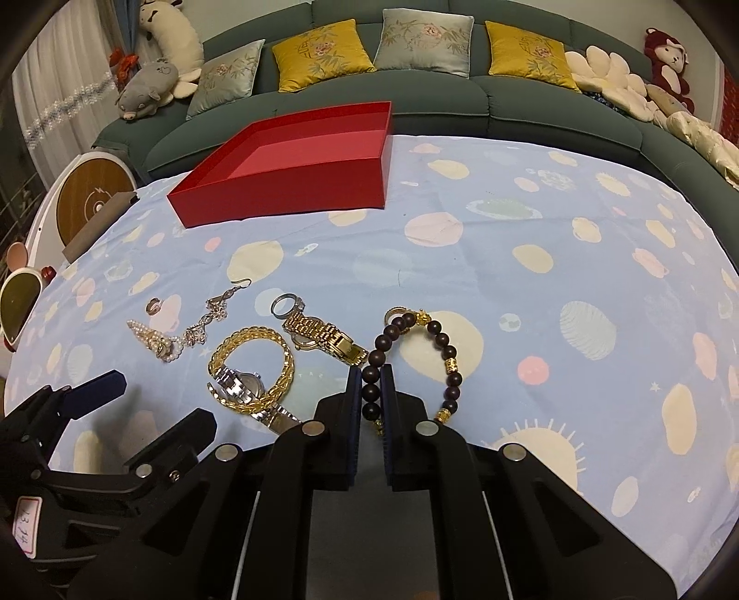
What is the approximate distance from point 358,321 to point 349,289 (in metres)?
0.028

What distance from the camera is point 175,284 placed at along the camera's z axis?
0.223m

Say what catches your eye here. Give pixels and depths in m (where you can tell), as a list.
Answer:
- green sofa (508,101): 0.667 m
- dark wooden bead bracelet (444,351)

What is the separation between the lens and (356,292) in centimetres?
19.0

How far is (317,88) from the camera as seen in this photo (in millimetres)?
832

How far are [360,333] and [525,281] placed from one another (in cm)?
12.1

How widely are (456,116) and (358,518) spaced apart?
37.76 inches

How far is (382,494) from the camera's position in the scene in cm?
11.1

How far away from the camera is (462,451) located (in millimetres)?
61

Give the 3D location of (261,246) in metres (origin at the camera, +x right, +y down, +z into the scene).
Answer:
(-0.095, -0.047, 0.236)

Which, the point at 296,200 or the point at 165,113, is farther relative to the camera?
the point at 165,113

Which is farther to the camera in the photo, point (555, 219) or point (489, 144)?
point (489, 144)

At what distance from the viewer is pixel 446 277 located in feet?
0.625

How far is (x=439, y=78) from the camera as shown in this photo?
765 mm

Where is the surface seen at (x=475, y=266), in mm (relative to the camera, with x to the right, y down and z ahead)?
(76, -24, 194)

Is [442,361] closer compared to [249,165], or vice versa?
[442,361]

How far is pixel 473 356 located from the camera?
15.1cm

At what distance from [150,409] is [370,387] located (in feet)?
0.533
